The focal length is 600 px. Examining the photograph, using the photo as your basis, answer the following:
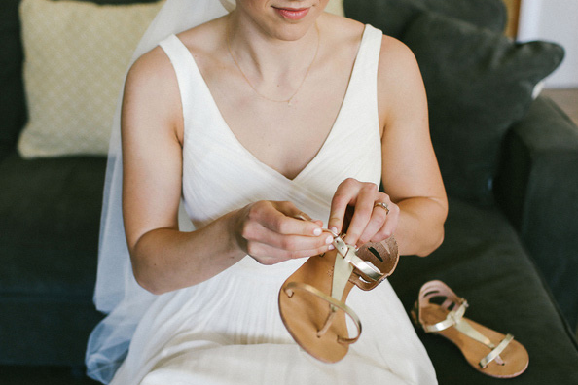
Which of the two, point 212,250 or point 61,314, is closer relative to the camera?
point 212,250

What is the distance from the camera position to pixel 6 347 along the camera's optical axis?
5.80ft

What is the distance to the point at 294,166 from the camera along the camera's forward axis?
1.16 metres

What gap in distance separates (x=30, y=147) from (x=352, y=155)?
1.36 meters

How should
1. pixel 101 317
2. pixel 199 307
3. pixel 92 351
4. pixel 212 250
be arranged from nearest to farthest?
pixel 212 250
pixel 199 307
pixel 92 351
pixel 101 317

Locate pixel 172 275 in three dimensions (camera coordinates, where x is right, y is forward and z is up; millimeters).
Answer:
(-202, 1036, -144)

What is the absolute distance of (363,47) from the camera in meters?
1.20

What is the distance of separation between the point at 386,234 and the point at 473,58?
41.6 inches

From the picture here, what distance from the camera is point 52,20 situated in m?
2.02

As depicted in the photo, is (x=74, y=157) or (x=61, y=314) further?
(x=74, y=157)

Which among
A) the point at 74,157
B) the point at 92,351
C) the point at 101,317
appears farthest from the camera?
the point at 74,157

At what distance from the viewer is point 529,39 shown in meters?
4.15

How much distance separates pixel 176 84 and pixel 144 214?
0.26m

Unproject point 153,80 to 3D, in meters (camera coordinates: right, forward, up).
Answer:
(-0.26, 1.13, 0.21)

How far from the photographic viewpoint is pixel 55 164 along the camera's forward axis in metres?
2.00

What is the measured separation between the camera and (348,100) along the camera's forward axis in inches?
46.1

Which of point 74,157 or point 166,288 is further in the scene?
point 74,157

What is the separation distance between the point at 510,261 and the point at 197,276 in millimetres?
877

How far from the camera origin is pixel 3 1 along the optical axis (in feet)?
7.09

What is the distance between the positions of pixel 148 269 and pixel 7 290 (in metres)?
0.85

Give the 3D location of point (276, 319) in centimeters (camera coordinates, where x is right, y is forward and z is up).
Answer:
(-2, 110, -23)

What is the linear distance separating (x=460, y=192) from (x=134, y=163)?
1.10 metres

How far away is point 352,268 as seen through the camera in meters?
0.89
